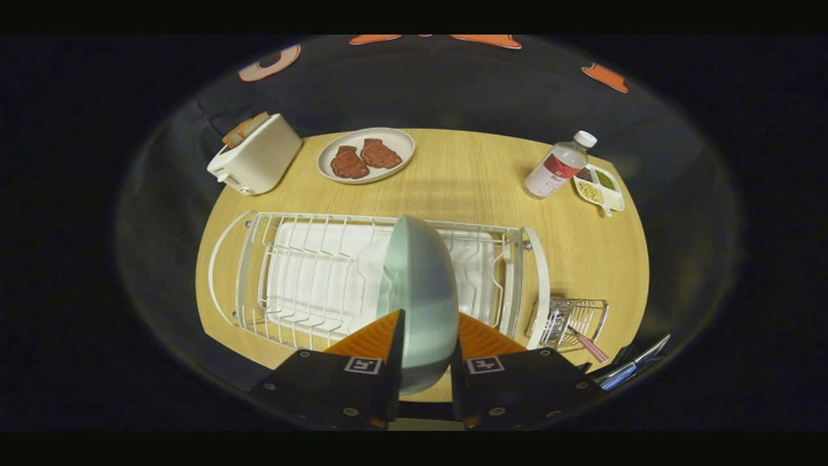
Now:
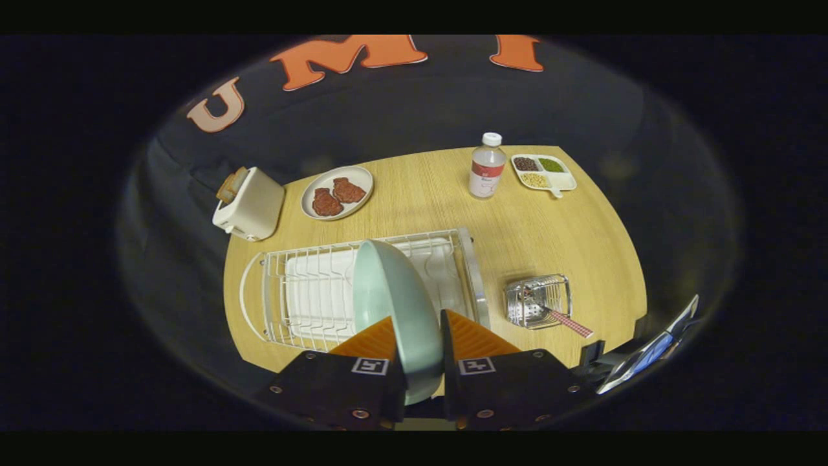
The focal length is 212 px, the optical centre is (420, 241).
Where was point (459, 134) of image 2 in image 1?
[522, 124]
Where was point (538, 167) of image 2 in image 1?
[593, 178]
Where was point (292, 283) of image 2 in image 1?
[279, 255]
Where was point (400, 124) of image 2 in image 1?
[459, 93]
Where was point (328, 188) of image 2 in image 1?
[356, 147]
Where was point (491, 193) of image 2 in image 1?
[548, 193]
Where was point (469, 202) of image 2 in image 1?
[520, 197]
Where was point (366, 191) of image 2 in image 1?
[403, 159]
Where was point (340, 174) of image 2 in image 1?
[375, 135]
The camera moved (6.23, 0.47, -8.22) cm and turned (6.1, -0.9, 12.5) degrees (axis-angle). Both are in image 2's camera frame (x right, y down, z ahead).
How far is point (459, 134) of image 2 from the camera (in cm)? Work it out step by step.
Same point in image 1: (522, 124)
Lens distortion: too large to triangulate
Depth ≈ 49.8 cm
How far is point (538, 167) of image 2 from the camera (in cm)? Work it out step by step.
Same point in image 1: (593, 178)
Lens distortion: too large to triangulate
Depth ≈ 44.0 cm
